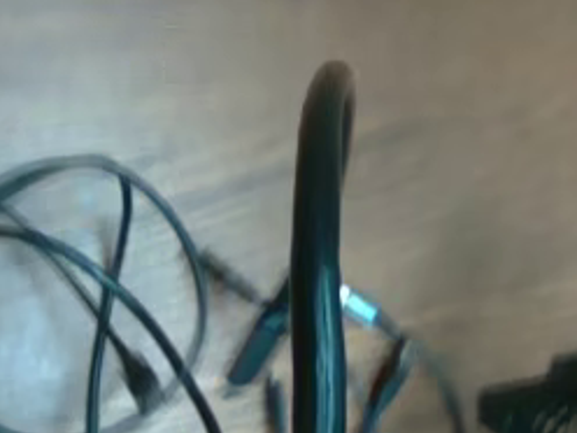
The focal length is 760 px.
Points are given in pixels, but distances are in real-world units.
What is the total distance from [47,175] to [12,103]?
0.040 m

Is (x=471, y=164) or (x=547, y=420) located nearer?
(x=547, y=420)

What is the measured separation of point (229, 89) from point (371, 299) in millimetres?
146

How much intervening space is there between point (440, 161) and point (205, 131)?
0.157 meters

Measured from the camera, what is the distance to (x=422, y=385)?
1.465 ft

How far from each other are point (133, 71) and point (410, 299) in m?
0.207

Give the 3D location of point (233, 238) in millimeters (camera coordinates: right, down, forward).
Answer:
(-29, 12, 418)

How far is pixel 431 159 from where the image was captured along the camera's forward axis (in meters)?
0.484

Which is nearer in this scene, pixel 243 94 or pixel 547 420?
pixel 547 420

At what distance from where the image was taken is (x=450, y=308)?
0.466 meters

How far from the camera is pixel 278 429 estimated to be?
40.6cm

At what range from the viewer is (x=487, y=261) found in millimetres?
484

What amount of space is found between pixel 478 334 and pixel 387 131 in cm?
14.0

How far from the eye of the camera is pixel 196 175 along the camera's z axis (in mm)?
417

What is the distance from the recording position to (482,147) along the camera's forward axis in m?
0.503

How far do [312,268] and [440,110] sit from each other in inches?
16.80

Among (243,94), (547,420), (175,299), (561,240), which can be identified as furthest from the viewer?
(561,240)

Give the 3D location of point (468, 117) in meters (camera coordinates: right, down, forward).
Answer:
(0.121, -0.066, 0.503)

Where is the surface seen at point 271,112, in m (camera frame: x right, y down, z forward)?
(-0.010, -0.060, 0.443)

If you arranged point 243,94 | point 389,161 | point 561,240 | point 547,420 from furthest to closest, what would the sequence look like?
point 561,240 > point 389,161 > point 243,94 > point 547,420

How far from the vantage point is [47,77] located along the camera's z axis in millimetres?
396

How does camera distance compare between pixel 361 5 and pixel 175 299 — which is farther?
pixel 361 5

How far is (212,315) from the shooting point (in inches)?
15.92
